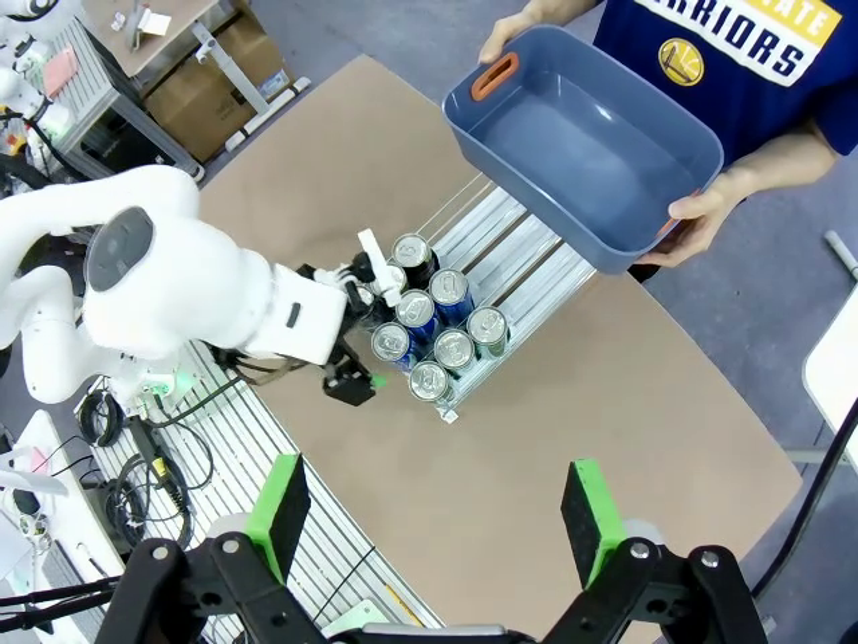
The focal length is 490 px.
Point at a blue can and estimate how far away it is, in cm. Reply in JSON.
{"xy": [416, 311], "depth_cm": 63.7}
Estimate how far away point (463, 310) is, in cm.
66.2
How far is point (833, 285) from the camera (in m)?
1.461
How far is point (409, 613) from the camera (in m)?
0.816
